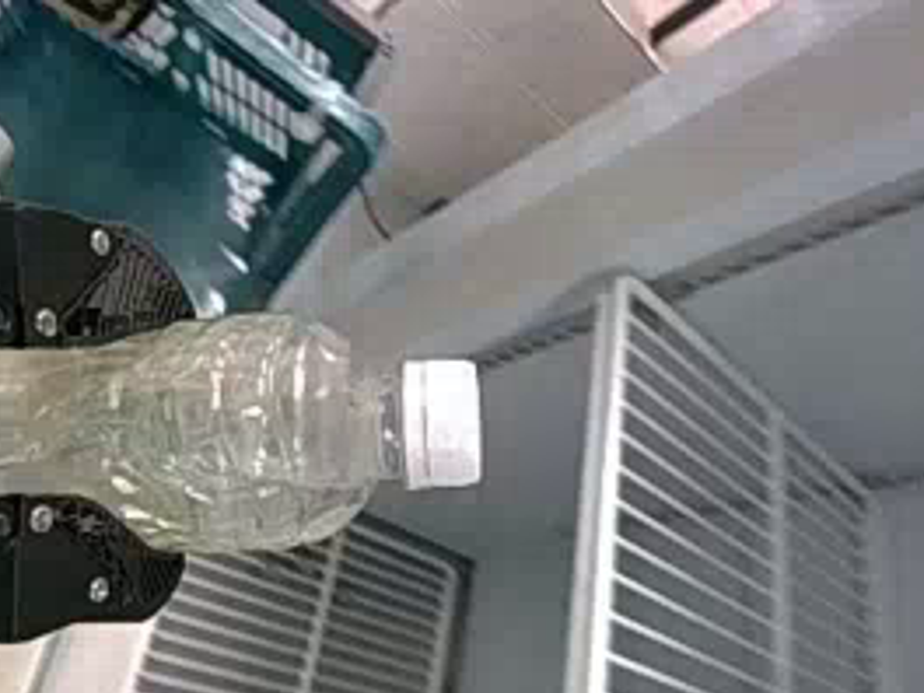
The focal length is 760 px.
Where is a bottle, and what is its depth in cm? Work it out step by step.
Location: (211, 425)
Edges: (138, 337), (138, 530)
Span in pixels = 530 - 337 = 193 px
Real span ≈ 3.6 cm
Distance from the camera = focal length × real span / span in pixels = 760 × 3.6 / 193 = 14.2 cm
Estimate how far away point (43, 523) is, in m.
0.134
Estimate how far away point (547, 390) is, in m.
0.515
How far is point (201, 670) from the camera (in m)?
0.654
